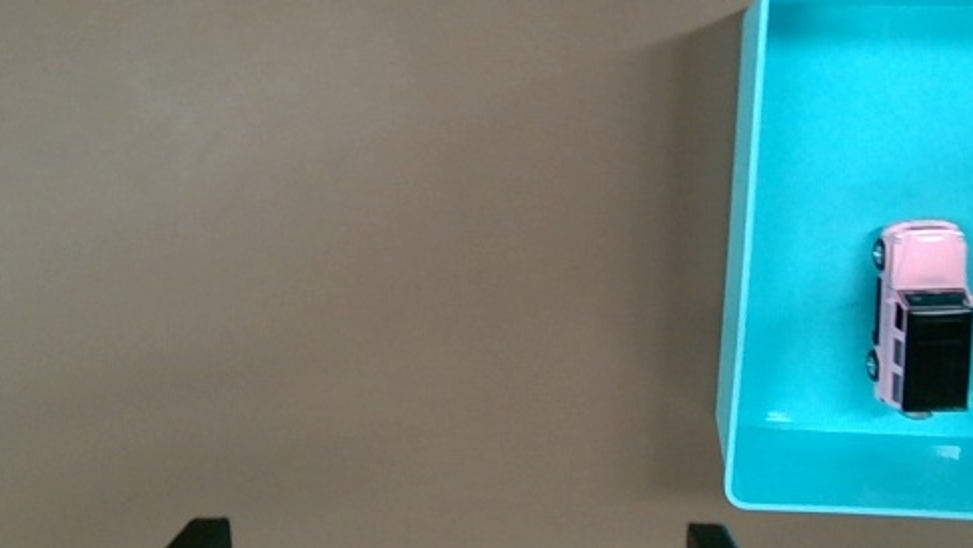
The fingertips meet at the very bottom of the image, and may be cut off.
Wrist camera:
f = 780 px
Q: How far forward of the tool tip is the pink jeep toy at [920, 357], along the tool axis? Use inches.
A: 12.7
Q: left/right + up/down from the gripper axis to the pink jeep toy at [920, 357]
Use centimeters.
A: right: 27.1, down: 4.1
